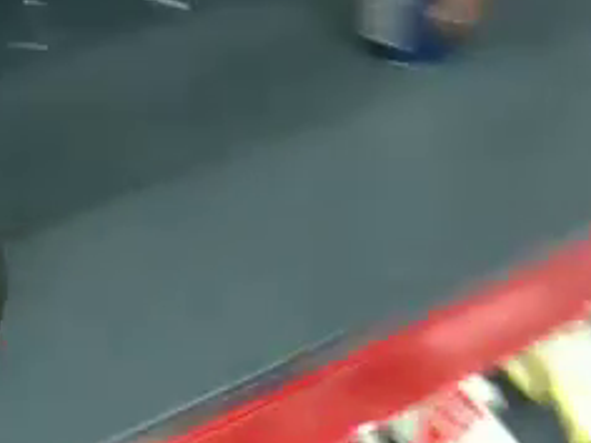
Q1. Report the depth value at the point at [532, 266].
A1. 39 centimetres

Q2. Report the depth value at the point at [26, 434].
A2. 33 centimetres

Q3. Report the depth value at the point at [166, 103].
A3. 50 centimetres

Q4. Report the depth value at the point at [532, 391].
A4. 82 centimetres

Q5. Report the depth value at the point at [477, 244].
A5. 40 centimetres

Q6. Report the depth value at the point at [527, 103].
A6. 49 centimetres

